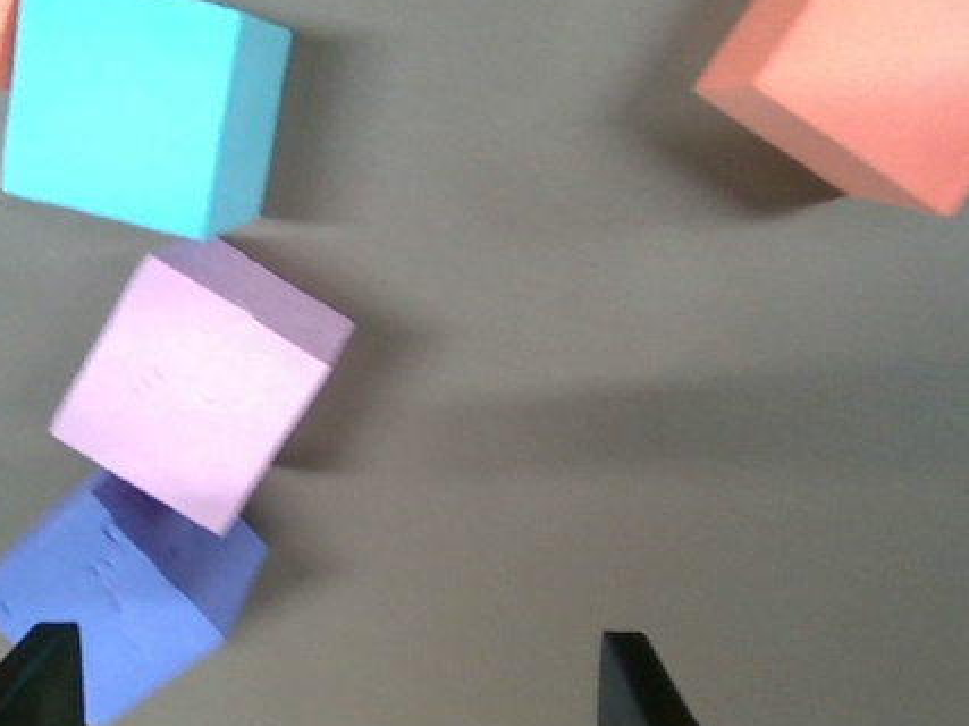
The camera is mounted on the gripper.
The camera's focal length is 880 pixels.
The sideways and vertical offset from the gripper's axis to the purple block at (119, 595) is 7.6 centimetres left and 2.6 centimetres down.
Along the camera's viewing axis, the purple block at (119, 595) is 27.2 centimetres out.
